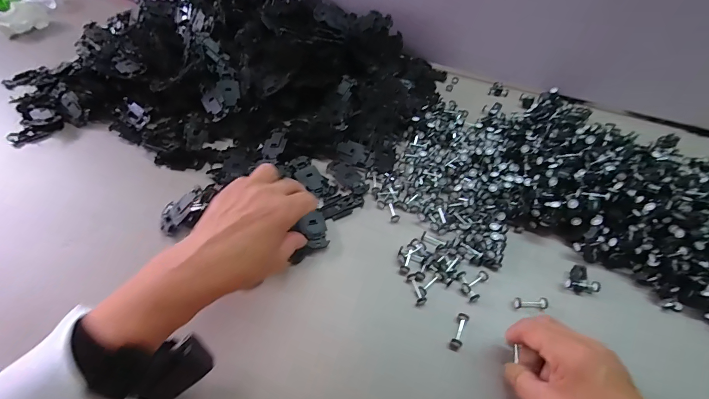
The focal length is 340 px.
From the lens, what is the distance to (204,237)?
0.26 m

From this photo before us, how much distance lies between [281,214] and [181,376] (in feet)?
0.48

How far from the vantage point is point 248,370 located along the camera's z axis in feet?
1.07

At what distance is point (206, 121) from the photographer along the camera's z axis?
468 millimetres

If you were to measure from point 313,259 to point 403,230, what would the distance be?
0.11 meters

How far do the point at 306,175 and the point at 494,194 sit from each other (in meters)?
0.23

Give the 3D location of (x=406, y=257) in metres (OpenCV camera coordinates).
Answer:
(0.056, 0.062, 0.371)

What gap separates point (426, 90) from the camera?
1.763ft

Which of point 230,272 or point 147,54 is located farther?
point 147,54

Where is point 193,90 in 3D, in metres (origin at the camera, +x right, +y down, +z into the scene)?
(-0.221, -0.150, 0.472)

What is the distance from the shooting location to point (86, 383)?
0.699ft

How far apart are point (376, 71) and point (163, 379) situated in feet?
1.47

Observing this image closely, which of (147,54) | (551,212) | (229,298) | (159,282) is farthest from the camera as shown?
(147,54)

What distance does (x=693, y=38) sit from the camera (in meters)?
0.87

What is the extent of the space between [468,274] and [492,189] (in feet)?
0.36

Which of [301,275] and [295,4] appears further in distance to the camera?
[295,4]

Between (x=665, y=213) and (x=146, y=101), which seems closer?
(x=665, y=213)

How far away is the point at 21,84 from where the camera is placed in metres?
0.53

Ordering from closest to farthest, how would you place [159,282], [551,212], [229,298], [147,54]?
1. [159,282]
2. [229,298]
3. [551,212]
4. [147,54]

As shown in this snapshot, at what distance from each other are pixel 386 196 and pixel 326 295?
13.9 cm

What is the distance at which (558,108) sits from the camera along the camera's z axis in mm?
540

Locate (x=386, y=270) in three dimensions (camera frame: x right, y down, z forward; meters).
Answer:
(0.034, 0.077, 0.373)

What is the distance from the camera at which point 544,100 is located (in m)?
0.55
